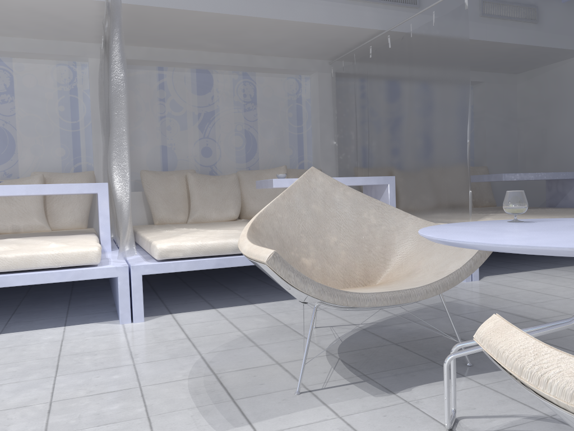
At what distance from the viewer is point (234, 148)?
5022 millimetres

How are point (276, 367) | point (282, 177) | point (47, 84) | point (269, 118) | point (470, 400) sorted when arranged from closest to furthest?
1. point (470, 400)
2. point (276, 367)
3. point (282, 177)
4. point (47, 84)
5. point (269, 118)

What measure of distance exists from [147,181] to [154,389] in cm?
304

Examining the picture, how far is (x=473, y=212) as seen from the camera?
4.50 meters

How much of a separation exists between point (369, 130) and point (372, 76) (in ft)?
1.57

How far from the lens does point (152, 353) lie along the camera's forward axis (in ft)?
6.74

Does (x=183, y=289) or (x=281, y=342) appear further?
(x=183, y=289)

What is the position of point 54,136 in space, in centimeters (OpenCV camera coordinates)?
(-207, -70, 441)

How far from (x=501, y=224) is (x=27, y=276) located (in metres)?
2.11

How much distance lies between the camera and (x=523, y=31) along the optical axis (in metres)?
4.82

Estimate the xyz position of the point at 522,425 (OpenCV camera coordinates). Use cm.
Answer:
(63, 56, 133)

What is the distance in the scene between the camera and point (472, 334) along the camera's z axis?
216 cm

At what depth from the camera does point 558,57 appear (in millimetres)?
5366

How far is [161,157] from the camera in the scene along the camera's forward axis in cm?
476

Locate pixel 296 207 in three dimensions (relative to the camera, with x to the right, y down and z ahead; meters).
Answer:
(0.04, -0.04, 2.15)

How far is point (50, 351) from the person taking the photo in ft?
6.98

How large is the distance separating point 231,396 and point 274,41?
3568mm

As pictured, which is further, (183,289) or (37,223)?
(37,223)

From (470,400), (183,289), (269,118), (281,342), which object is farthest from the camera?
(269,118)

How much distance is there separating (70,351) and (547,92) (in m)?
5.68

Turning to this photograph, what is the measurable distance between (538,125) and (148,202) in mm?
4528

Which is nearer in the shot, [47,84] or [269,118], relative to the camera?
[47,84]

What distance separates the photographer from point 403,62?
13.1 feet
